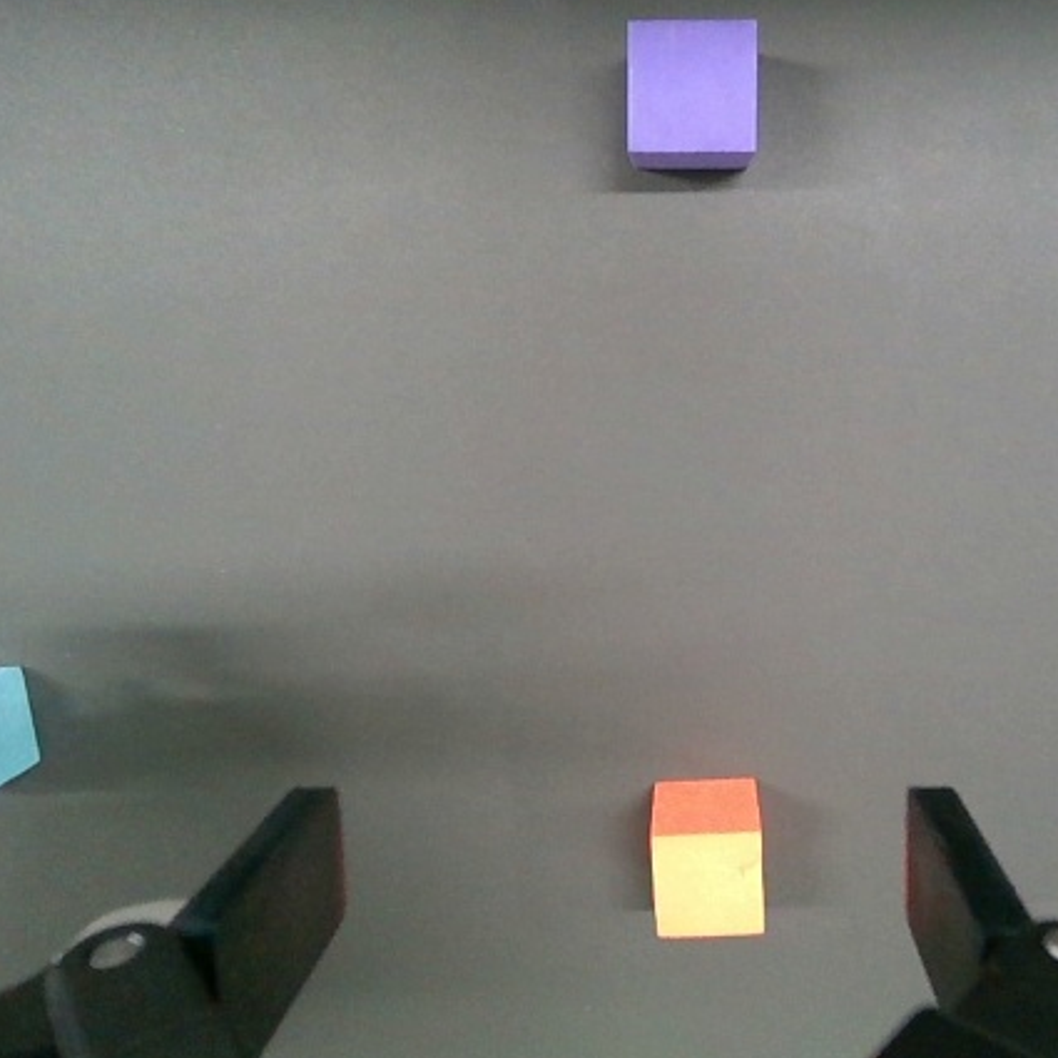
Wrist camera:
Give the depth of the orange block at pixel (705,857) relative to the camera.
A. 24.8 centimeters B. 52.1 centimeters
B.
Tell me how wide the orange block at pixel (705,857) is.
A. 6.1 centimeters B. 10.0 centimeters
A.
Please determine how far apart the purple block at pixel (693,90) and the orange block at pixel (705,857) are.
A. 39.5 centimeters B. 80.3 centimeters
A.
